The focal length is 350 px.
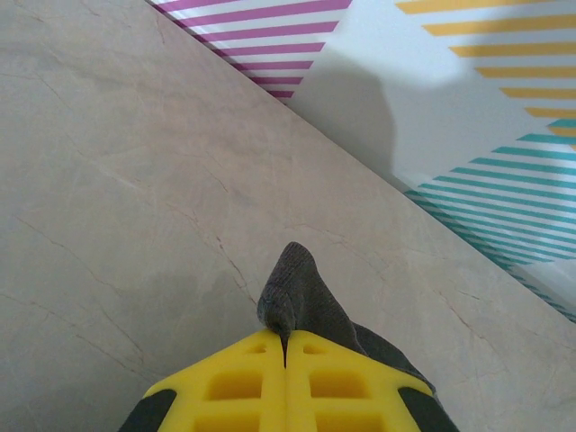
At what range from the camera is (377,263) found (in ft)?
0.608

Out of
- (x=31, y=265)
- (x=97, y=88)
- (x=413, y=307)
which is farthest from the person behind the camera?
(x=413, y=307)

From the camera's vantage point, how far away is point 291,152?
18.4 centimetres

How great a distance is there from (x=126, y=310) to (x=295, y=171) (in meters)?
0.101

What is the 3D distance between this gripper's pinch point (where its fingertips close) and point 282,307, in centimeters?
1.1

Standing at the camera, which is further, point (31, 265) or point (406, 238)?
point (406, 238)

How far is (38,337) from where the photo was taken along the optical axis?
13.3 centimetres

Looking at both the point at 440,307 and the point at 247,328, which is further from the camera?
the point at 440,307

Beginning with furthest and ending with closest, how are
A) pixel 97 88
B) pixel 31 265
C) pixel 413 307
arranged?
pixel 413 307, pixel 97 88, pixel 31 265

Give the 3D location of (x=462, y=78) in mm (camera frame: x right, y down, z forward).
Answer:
(68, -53, 134)

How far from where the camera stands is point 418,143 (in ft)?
0.568

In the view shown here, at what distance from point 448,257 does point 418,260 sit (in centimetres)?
2.1

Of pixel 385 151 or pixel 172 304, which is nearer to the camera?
pixel 172 304

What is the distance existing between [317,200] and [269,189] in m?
0.026

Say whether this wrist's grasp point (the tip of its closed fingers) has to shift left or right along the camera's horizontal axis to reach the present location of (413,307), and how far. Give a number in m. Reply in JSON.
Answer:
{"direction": "right", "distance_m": 0.069}

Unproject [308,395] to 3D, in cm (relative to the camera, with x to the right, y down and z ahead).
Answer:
(0.4, 3.1, 6.1)

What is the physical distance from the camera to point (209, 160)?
16.9 centimetres

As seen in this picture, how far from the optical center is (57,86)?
0.507 ft

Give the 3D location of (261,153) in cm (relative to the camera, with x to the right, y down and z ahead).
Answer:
(-1.1, -3.2, 17.8)

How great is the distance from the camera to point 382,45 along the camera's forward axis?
0.138 m

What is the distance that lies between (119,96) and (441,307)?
196 mm

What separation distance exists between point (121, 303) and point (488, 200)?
182 mm

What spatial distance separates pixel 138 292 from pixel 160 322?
1.6 cm

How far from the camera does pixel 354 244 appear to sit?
184 millimetres

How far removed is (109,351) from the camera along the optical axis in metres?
0.139

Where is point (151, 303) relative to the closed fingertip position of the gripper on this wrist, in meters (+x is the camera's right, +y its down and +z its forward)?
(-0.056, 0.001, 0.055)

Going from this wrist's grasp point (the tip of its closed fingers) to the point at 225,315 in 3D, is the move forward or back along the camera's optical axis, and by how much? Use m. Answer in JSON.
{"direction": "forward", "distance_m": 0.063}
